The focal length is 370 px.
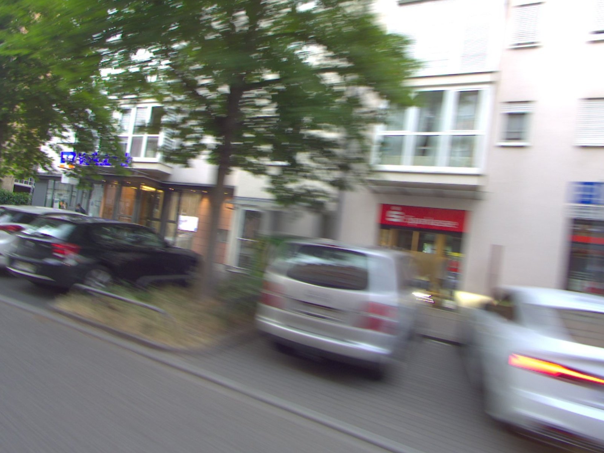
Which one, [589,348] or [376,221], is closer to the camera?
[589,348]

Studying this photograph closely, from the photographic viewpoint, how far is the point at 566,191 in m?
10.4

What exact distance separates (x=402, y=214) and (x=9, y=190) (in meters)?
27.1

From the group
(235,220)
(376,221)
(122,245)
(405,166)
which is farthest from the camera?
(235,220)

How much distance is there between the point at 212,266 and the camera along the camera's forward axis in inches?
268

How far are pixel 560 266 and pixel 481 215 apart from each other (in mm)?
2283

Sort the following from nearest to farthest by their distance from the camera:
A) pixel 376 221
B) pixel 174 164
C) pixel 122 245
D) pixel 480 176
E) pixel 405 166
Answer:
pixel 122 245, pixel 174 164, pixel 480 176, pixel 405 166, pixel 376 221

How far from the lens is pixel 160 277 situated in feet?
26.0

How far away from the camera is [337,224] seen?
504 inches

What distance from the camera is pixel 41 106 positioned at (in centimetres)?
850

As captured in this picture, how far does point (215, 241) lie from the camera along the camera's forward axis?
6.82 metres

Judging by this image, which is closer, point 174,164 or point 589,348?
point 589,348

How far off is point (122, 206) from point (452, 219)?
46.2 ft

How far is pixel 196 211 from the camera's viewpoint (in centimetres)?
1578

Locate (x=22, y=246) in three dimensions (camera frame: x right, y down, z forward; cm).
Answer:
(-490, 34, 625)

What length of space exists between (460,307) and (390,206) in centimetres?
356

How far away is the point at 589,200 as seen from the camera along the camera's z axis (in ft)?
23.6

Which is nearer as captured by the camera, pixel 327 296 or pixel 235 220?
pixel 327 296

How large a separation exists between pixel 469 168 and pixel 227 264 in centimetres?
839

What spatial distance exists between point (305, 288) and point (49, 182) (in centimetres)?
2074

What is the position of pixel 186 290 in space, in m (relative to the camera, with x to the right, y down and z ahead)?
(-2.54, 1.36, 8.04)

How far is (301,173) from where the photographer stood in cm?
806

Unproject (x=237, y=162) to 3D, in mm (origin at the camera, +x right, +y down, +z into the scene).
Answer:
(-1417, -1346, 8157)
